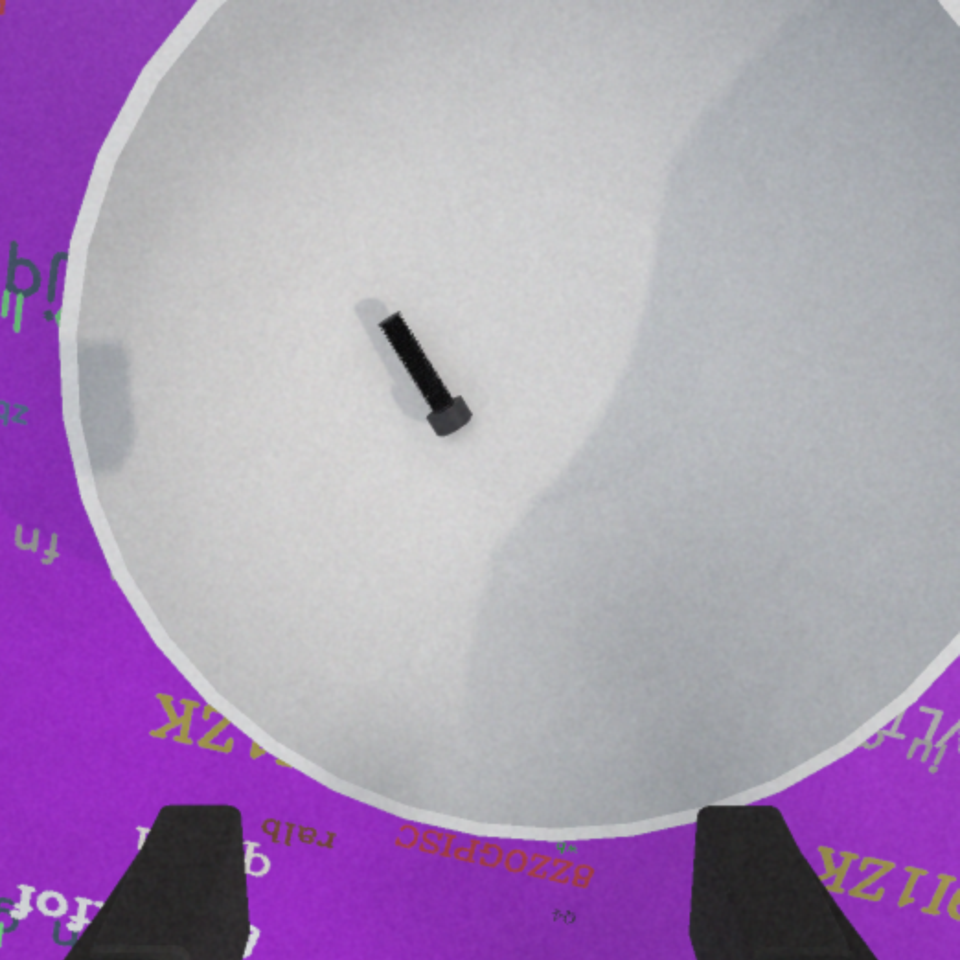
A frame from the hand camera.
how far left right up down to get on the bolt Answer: 0.9 centimeters to the left, 4.0 centimeters up.
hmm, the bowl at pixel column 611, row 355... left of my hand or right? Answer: Right.
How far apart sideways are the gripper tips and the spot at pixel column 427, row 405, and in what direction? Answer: 0.9 centimeters to the left.
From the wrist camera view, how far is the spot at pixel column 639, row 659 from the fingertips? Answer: 11.5 centimeters.
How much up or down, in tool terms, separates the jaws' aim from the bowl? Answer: 4.3 centimeters up.
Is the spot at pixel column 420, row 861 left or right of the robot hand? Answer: Left.
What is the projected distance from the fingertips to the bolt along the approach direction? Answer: 11.9 centimeters.
